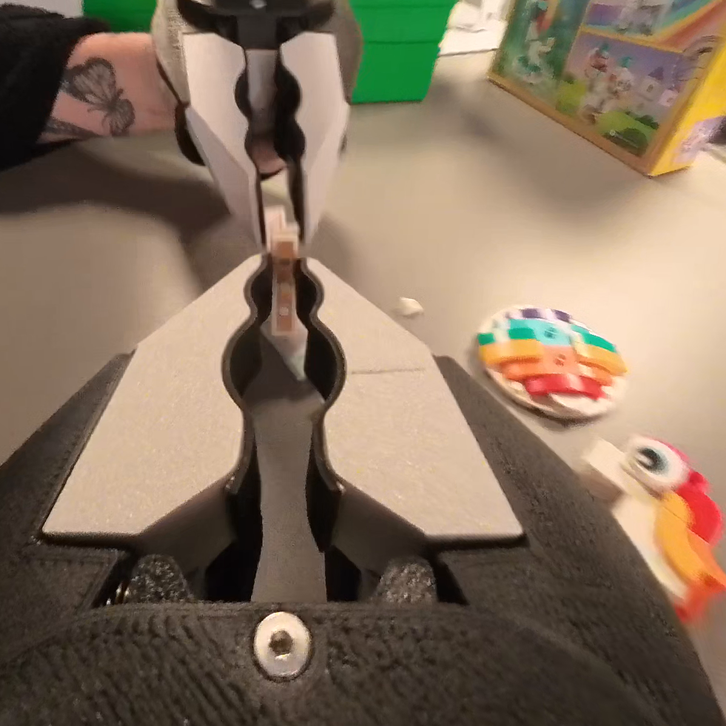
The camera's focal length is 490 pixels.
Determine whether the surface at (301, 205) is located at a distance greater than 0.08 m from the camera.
Yes.
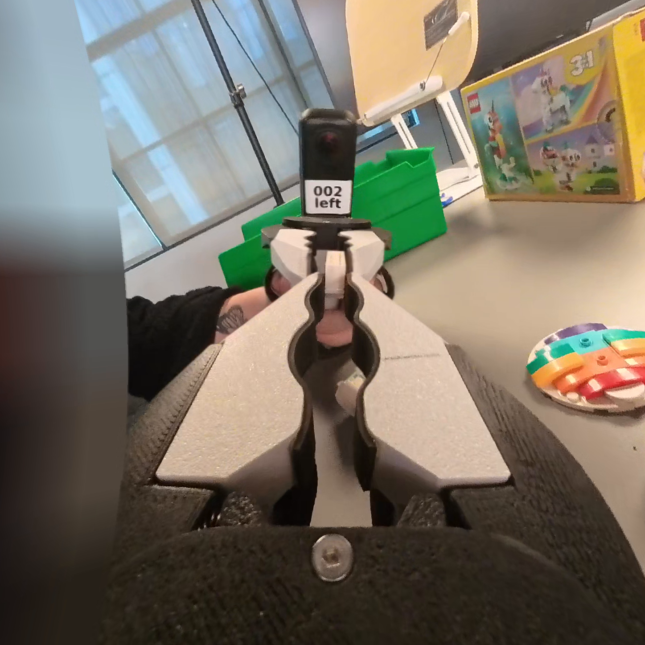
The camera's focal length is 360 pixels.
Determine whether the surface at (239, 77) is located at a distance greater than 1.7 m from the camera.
Yes.
